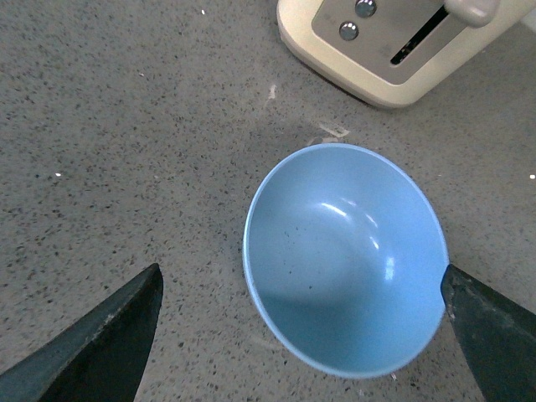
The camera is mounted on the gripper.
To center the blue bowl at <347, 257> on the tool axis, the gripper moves 50mm to the right and 87mm down.
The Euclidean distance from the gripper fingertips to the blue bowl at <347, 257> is 154mm.
